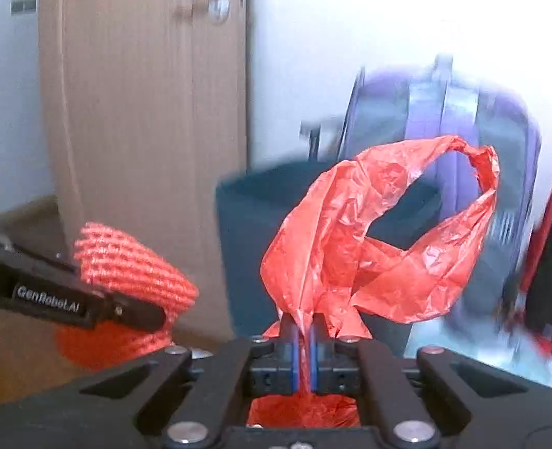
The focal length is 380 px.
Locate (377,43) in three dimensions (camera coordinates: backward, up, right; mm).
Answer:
(-697, 368, 200)

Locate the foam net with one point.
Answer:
(125, 262)

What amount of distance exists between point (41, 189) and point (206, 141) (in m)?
1.884

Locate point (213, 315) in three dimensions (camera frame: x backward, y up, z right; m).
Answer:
(-1.134, -0.274, -0.190)

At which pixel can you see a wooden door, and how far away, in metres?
(141, 87), 0.925 metres

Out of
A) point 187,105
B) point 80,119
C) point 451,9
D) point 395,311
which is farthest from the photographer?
point 80,119

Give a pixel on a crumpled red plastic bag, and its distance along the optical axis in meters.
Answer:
[373,252], 0.153 meters

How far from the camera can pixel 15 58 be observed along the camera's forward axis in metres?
1.793

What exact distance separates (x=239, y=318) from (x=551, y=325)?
516 mm

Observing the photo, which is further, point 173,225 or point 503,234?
point 173,225

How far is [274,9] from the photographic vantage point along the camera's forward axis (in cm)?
79.9

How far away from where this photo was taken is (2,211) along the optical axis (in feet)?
6.585

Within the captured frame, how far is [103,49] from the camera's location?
0.928 m

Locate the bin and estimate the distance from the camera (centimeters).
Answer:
(254, 242), 36.4 centimeters

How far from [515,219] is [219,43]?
0.699 meters

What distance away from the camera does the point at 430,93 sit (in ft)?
1.650

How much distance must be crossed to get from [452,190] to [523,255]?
0.220 m

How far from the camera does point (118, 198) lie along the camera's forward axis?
1.110 meters

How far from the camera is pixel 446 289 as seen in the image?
0.154 meters

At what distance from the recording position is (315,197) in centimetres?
14.7

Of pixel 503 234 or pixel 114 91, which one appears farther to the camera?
pixel 114 91
